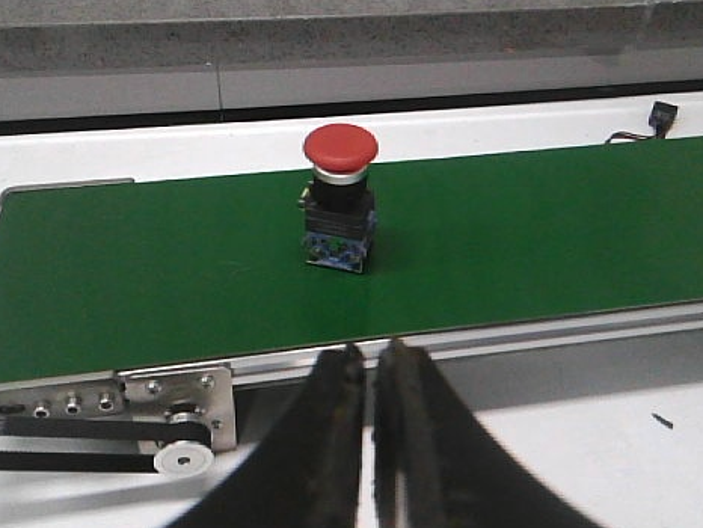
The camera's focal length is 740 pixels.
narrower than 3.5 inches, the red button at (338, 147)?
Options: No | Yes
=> Yes
